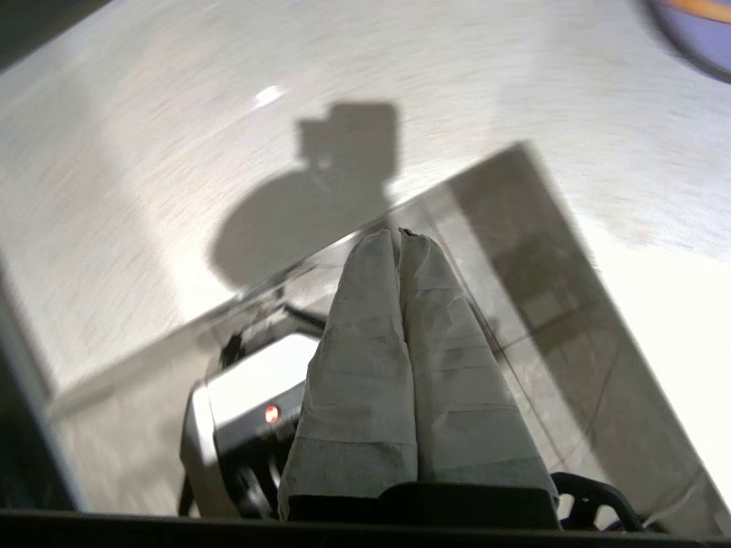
**Could you estimate how far the counter at pixel [162, 167] is from the camera (inches)? Digits only.**
14.0

